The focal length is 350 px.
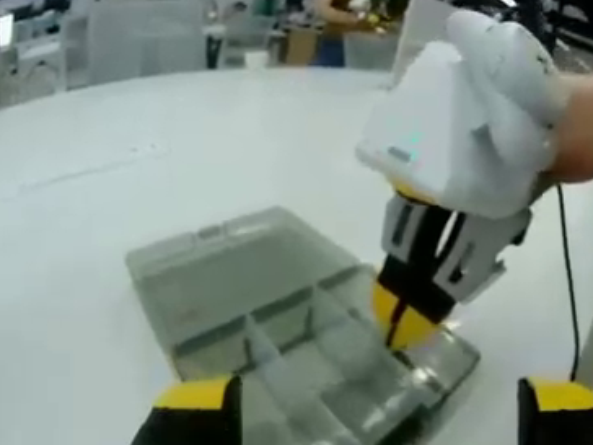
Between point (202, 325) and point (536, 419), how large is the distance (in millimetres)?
209

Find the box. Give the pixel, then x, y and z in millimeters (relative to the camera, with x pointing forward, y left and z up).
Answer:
(303, 361), at (239, -2, -100)

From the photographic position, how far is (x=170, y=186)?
0.424 m

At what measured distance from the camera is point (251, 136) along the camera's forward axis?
584 millimetres

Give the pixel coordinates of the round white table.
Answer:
[18,261]

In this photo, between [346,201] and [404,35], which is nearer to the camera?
[346,201]

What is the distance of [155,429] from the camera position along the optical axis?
0.255 ft

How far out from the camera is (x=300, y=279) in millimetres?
287

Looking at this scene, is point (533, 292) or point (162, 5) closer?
point (533, 292)

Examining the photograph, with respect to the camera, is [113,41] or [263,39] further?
[263,39]

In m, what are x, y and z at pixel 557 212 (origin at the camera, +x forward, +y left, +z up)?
(0.492, -0.464, 0.022)

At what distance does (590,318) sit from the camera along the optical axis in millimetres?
276

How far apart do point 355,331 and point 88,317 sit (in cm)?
22.0

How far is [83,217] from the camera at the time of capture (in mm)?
353

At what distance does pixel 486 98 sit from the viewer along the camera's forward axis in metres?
0.091

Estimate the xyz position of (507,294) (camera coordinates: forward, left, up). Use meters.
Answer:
(0.309, -0.218, -0.076)

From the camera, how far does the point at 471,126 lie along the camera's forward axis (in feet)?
0.332

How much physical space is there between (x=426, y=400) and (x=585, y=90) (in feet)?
0.628

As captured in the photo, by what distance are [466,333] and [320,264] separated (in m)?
0.144
